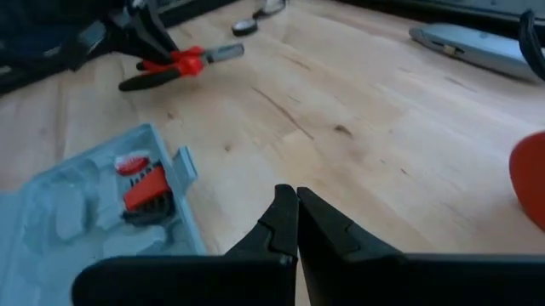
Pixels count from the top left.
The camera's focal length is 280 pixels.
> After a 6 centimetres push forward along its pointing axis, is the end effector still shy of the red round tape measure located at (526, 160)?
No
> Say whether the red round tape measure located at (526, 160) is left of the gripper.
No
